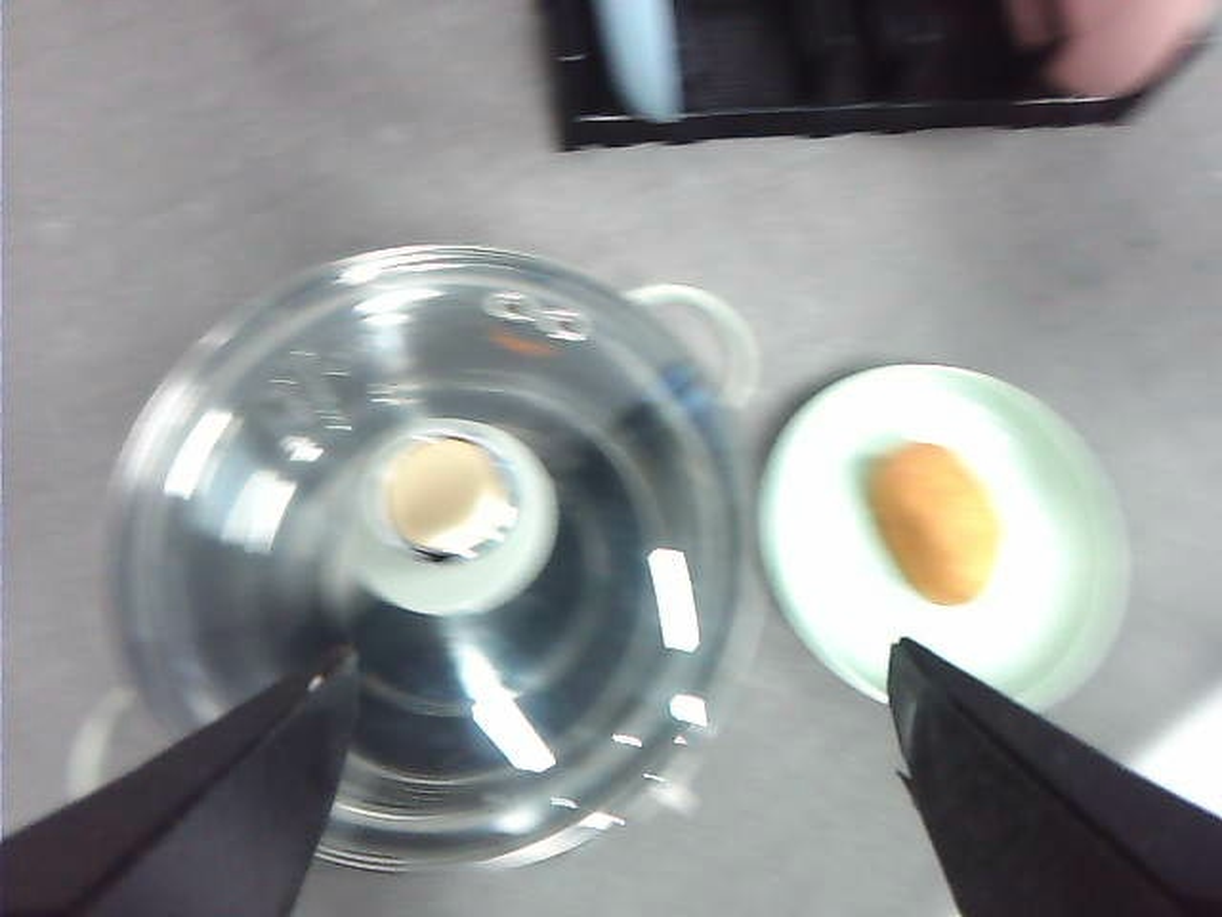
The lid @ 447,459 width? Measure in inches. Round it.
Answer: roughly 9in
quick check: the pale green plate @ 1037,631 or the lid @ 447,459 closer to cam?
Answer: the lid
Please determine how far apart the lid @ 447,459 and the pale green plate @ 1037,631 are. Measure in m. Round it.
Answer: roughly 0.38m
